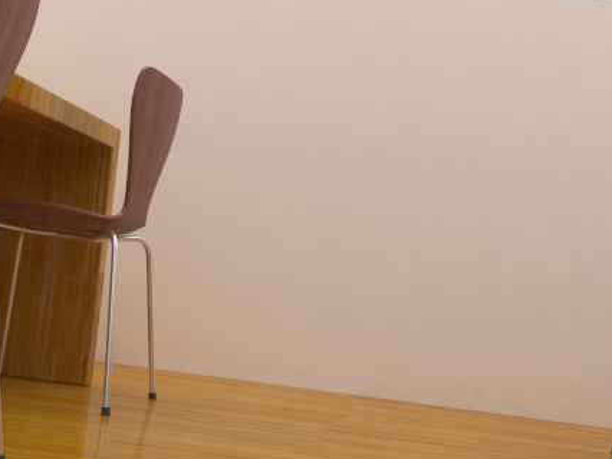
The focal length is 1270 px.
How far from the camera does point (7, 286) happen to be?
118 inches

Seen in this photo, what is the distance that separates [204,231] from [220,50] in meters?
0.52

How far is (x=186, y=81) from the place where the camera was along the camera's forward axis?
3.77 m

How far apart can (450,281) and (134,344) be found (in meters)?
0.94

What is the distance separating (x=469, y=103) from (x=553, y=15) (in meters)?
0.34

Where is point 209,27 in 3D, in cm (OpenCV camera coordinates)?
(-28, -58, 377)

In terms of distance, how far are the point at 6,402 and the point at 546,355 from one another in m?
1.71

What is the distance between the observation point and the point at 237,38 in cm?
376

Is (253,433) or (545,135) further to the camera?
(545,135)

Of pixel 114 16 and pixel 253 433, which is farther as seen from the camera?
pixel 114 16

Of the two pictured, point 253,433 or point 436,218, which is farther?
point 436,218

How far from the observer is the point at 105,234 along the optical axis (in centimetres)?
258

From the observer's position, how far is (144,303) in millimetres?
3743

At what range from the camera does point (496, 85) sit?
12.1ft

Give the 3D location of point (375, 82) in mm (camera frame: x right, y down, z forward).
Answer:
(201, -419, 3709)

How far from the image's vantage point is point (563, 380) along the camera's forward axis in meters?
3.61

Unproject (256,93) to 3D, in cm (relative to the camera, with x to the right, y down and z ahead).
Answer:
(-14, -39, 374)

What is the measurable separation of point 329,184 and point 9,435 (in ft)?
5.92

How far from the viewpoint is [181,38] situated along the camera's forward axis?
378 centimetres

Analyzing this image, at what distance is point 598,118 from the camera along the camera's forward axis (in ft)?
11.9

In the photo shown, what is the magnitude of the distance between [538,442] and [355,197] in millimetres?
1038
